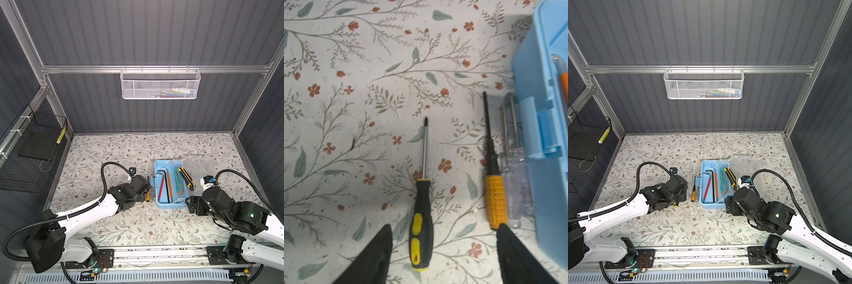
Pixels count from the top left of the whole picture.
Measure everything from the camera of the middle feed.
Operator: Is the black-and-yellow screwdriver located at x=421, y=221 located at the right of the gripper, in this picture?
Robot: no
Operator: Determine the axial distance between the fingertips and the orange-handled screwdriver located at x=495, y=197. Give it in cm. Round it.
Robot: 7 cm.
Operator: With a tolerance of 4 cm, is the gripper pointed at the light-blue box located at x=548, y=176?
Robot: no
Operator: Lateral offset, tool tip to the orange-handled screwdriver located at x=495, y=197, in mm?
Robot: That's 58 mm right.
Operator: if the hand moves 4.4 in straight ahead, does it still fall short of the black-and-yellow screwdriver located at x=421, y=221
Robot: no
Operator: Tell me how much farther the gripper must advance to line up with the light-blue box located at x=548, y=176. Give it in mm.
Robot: Roughly 62 mm ahead of the tips.
